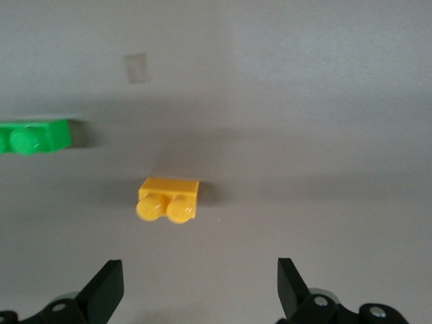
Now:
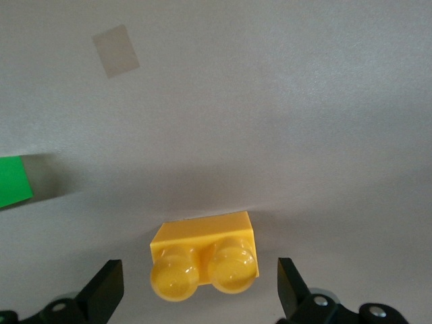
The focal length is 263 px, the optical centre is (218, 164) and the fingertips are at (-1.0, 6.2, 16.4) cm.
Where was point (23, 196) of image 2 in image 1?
[66, 144]
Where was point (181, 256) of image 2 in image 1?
[154, 198]
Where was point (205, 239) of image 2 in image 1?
[169, 193]
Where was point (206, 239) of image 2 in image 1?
[170, 193]
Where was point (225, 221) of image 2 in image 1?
[183, 185]
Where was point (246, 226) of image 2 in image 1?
[194, 190]
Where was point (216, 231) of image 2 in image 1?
[176, 190]
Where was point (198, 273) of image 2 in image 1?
[162, 209]
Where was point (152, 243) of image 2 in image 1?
[140, 188]
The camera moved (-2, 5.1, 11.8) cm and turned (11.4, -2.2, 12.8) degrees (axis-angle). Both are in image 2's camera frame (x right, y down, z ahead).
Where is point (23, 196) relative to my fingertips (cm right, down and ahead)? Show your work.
In image 1: (66, 144)
Lens distortion: small
Without the rotation = (66, 144) rotated by (-11.4, 2.2, -12.8) degrees = (82, 229)
Shift in x = 82 − 23 = 59 px
Pixels from centre = 82 − 218 = -136 px
Depth = (focal length × move right − pixels from centre × move ahead) / shift = (263 × (-2) − (-136) × 11.8) / 59 = (-526 − (-1604.8)) / 59 = 1078.8 / 59 = 18.3 cm
Right of the camera ≈ -13.8 cm
Down from the camera ≈ 2.2 cm
Offset = (right, down, depth) − fingertips = (-13.8, 2.2, 18.3) − (-1.0, 6.2, 16.4) = (-12.8, -4.0, 1.9) cm
Would the fingertips close on that exact spot? no
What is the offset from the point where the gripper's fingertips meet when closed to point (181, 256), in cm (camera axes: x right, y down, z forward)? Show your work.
In image 1: (154, 198)
Lens distortion: small, but the shift is too small to rely on once the turn is undone
Depth by eye ≈ 14.5 cm
Right of the camera = (x − centre x) × depth / focal length = (181 − 218) × 14.5 / 263 = -2.0 cm
Down from the camera = (y − centre y) × depth / focal length = (256 − 164) × 14.5 / 263 = 5.1 cm
Offset = (right, down, depth) − fingertips = (-2.0, 5.1, 14.5) − (-1.0, 6.2, 16.4) = (-1.0, -1.1, -1.9) cm
Would the fingertips close on that exact spot? maybe
